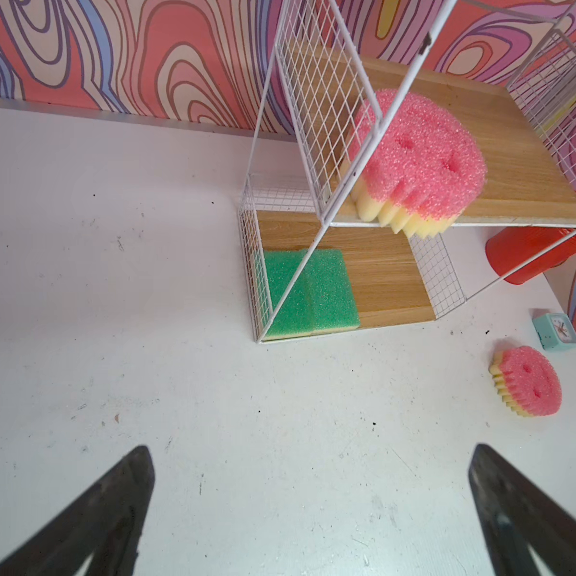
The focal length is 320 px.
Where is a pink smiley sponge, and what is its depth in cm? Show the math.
Location: (523, 373)
Edges: (498, 392), (554, 372)
Size in the image = √((554 - 498)² + (392 - 372)²) = 59 px
Actual size ≈ 9.9 cm
Depth = focal length × actual size / size in the image = 320 × 9.9 / 59 = 53.7 cm
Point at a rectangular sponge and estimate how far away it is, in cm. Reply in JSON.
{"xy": [318, 308], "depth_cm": 43.1}
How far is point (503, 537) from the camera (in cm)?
8.1
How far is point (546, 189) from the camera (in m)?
0.32
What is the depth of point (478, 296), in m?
0.59
